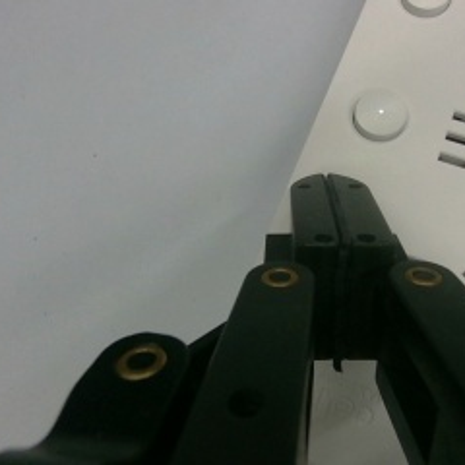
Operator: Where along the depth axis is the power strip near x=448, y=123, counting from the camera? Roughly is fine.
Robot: About 5 inches.
